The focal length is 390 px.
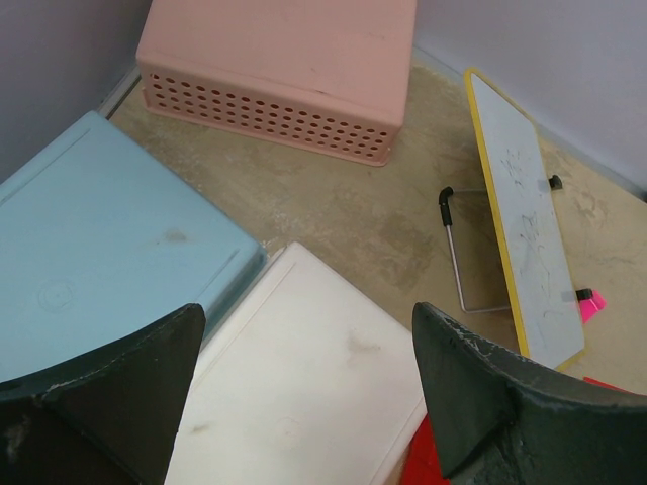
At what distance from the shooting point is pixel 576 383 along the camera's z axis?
75 mm

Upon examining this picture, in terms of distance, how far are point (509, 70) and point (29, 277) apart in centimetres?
58.8

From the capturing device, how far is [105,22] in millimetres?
404

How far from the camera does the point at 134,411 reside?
9.3 centimetres

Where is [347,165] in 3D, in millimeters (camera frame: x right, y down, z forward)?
(23, -98, 475)

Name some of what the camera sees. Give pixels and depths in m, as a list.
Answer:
- pink perforated basket [278,70]: 0.388 m
- upturned light-blue plastic basket [91,254]: 0.314 m

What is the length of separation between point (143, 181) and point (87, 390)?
29.5 centimetres

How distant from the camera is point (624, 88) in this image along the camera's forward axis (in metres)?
0.479

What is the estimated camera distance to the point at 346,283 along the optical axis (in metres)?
0.357

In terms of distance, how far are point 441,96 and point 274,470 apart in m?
0.480

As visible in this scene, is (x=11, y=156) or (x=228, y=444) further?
(x=11, y=156)

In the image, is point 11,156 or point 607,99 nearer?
point 11,156

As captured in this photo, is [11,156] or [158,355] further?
[11,156]

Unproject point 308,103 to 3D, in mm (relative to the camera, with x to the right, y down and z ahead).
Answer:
(-20, -142, 392)

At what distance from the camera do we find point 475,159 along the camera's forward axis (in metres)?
0.519

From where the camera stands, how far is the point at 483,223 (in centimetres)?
50.0

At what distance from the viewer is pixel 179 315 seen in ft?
0.405

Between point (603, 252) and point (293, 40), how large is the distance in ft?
1.592
